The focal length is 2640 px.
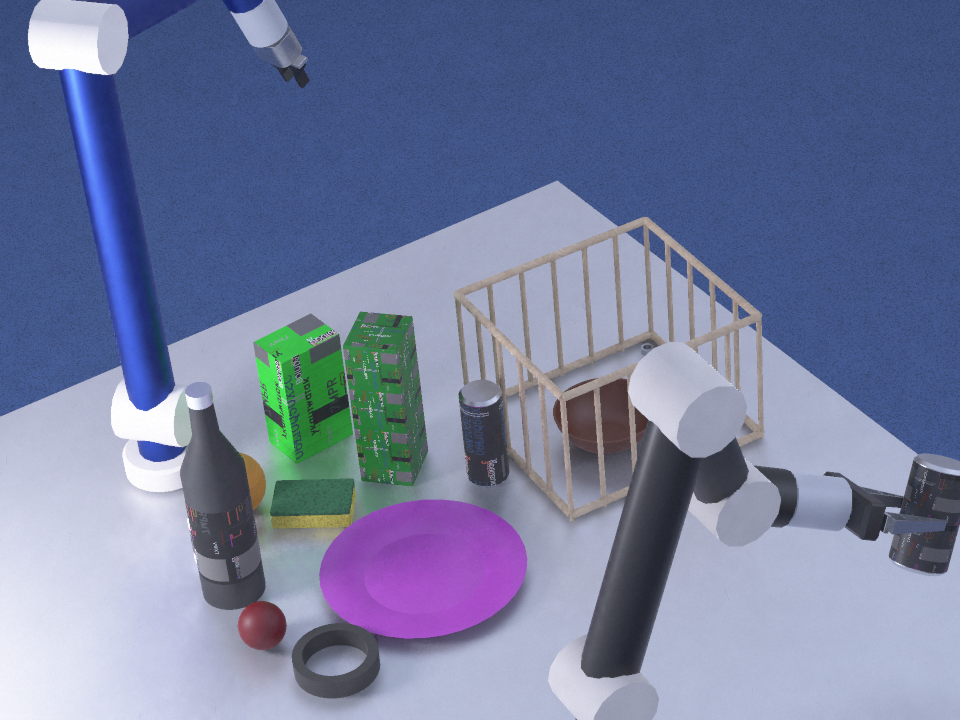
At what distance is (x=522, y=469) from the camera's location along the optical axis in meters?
3.291

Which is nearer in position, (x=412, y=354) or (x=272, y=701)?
(x=272, y=701)

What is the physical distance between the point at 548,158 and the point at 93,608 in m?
2.554

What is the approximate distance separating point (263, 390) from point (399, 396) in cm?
21.4

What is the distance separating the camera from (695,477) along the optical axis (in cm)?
263.6

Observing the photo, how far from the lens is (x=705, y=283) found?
5127 millimetres

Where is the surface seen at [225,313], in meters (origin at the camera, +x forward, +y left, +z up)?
(5.176, 0.499, 0.091)

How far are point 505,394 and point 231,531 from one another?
1.345ft

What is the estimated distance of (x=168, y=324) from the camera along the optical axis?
16.934 ft

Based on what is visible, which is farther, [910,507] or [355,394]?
[355,394]

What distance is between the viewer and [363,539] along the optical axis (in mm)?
3201

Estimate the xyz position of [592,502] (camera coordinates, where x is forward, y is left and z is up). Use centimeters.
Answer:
(322.0, -13.7, -17.4)

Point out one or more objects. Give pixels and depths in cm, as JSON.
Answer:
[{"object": "can", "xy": [484, 433], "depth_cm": 322.2}, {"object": "box", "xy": [303, 388], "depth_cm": 329.1}]

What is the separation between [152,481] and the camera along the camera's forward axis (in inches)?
130.20

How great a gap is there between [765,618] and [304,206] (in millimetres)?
2583

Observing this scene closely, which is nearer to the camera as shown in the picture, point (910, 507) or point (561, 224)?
point (910, 507)

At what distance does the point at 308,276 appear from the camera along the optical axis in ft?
17.240

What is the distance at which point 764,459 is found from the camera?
129.05 inches
